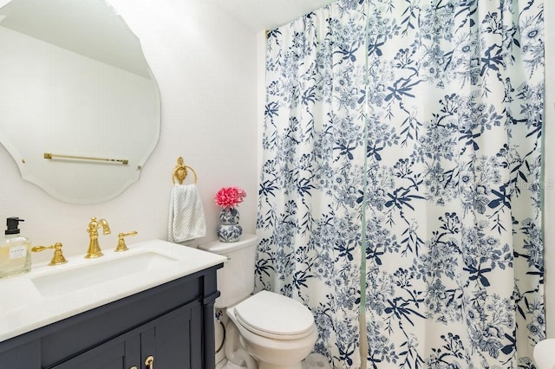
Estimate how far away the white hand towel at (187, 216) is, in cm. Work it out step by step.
Edges: (186, 184), (186, 241)
Real span: about 31.9 cm
Apparent span = 241 - 184 = 57 px
Focal length: about 250 px
Depth = focal length * real span / apparent span = 250 * 31.9 / 57 = 139.9 cm
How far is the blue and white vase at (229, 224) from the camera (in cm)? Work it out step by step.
Edges: (229, 207), (229, 242)
Real span: about 21.9 cm
Apparent span = 242 - 207 = 35 px
Depth = focal length * real span / apparent span = 250 * 21.9 / 35 = 156.4 cm
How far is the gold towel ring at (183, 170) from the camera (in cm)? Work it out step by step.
Edges: (180, 156), (180, 184)
Real span: about 16.2 cm
Apparent span = 184 - 156 = 28 px
Depth = focal length * real span / apparent span = 250 * 16.2 / 28 = 144.6 cm
